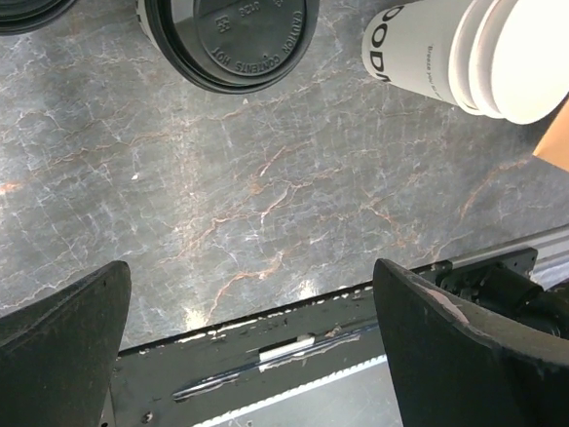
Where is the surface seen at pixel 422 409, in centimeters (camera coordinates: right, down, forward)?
(3.4, 4.9, 10.6)

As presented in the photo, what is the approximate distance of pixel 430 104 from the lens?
44.4 cm

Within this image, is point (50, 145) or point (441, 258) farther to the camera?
point (441, 258)

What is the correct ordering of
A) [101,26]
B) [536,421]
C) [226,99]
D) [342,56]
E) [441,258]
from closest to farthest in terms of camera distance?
[536,421] → [101,26] → [226,99] → [342,56] → [441,258]

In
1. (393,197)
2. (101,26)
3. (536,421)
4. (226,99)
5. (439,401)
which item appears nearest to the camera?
(536,421)

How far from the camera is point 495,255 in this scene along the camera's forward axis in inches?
23.82

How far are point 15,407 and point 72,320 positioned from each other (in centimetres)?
2.6

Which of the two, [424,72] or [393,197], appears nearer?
[424,72]

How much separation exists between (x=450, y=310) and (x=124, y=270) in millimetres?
99

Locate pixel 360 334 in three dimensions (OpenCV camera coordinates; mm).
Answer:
(91, 149, 523)

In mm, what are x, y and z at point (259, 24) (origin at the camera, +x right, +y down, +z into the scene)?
(-13, -92, 205)

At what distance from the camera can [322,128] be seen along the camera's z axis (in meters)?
0.388

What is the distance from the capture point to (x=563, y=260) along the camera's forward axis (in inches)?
28.17

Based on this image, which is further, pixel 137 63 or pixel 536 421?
pixel 137 63

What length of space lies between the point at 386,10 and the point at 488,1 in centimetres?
11.6

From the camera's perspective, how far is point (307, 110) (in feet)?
1.225

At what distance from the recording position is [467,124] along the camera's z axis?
48.2 cm

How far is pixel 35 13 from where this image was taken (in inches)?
6.39

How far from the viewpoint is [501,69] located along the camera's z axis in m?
0.263

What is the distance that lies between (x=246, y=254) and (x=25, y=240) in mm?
186

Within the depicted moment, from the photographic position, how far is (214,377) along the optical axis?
0.432m

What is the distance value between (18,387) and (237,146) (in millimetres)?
293

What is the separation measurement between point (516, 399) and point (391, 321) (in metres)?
0.059
